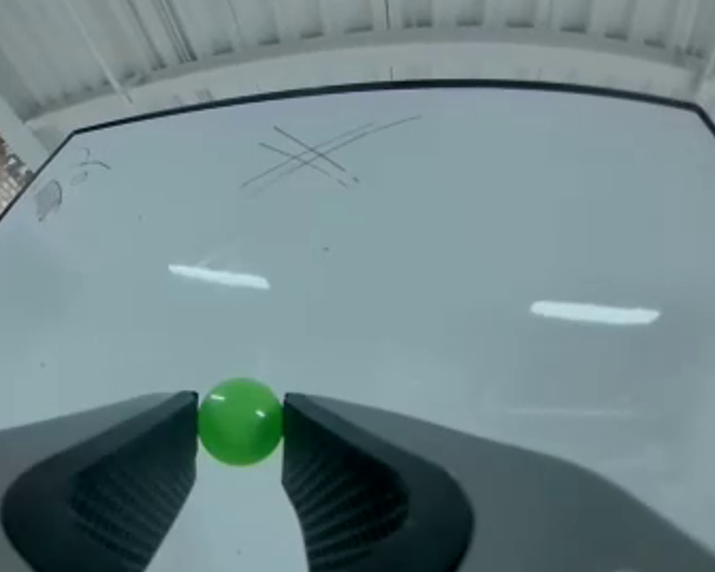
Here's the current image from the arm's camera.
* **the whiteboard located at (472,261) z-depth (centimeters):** 27.8
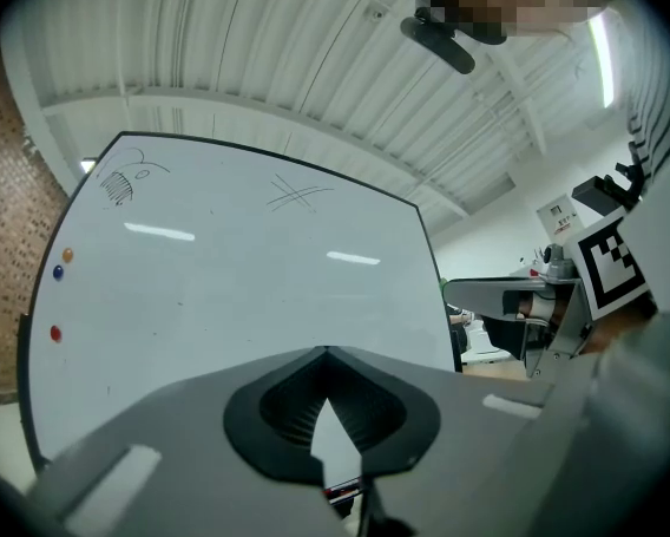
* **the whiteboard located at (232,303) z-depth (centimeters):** 30.6
